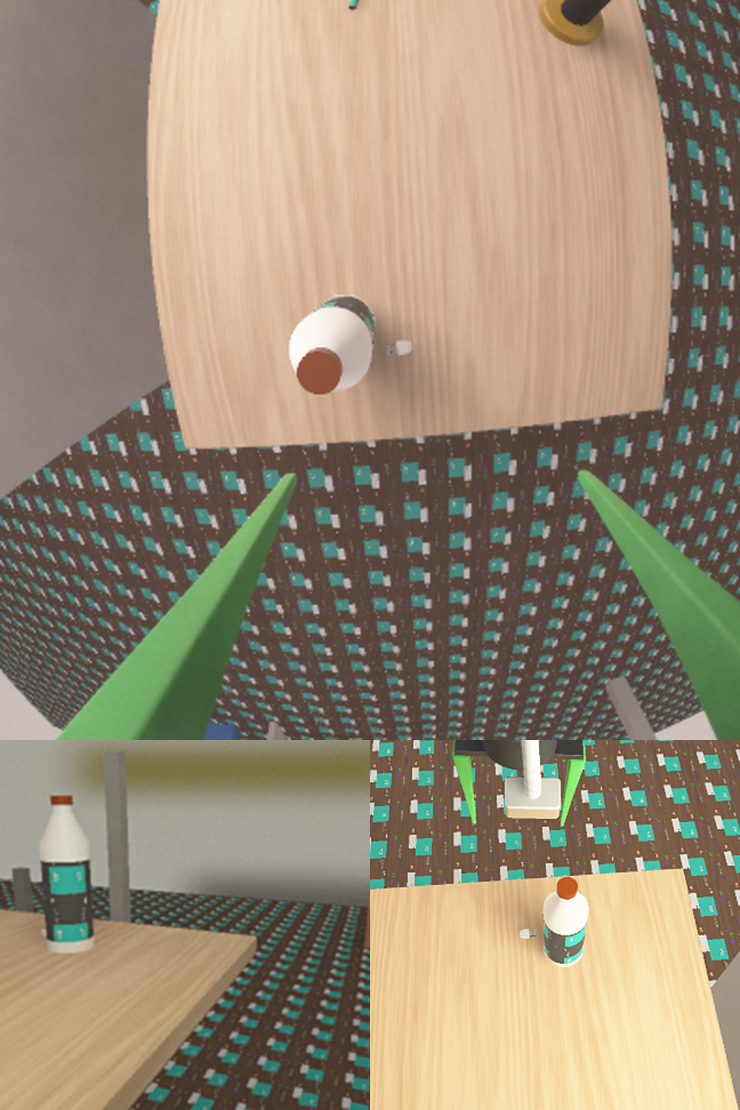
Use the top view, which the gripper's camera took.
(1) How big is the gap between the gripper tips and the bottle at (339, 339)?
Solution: 188 millimeters.
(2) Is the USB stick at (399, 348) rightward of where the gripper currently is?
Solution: No.
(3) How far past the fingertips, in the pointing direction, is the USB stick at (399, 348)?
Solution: 351 millimeters.
